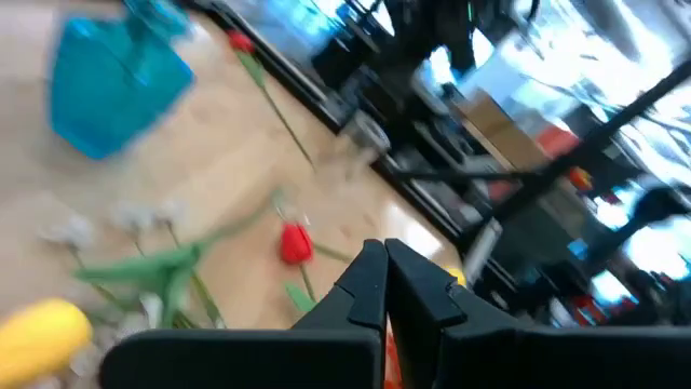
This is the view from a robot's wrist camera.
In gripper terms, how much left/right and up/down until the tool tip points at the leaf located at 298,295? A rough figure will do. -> 59 millimeters left, 149 millimeters down
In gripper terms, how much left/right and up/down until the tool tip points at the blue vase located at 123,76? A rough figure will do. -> 168 millimeters left, 53 millimeters up
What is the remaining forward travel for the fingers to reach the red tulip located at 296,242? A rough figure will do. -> 217 millimeters
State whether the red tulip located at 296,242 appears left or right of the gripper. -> left
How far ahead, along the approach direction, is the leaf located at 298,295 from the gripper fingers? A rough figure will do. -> 190 millimeters
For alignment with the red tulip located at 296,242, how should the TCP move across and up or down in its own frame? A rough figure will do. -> 63 millimeters left, 105 millimeters down
